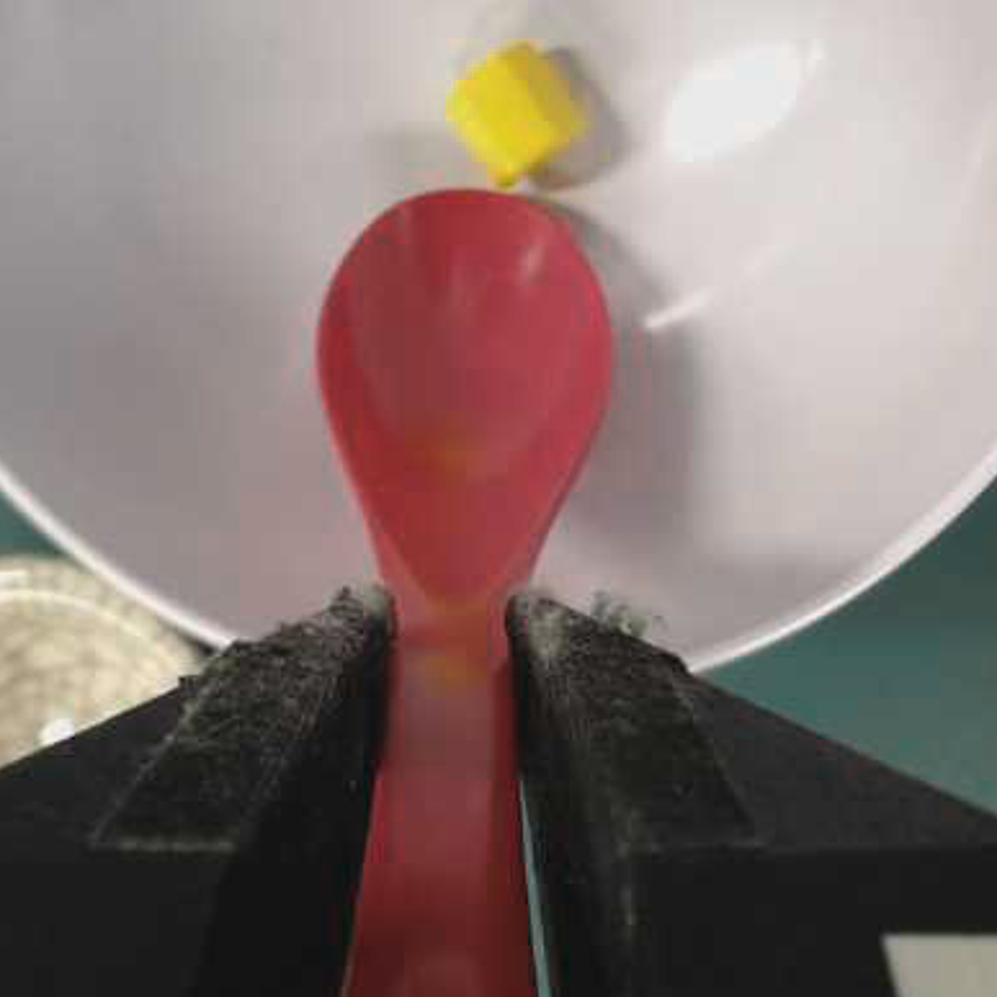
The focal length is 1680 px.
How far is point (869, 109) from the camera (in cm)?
21.1
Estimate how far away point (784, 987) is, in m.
0.078
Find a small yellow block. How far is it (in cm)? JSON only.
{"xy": [513, 109], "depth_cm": 21.0}
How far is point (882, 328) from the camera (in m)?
0.200
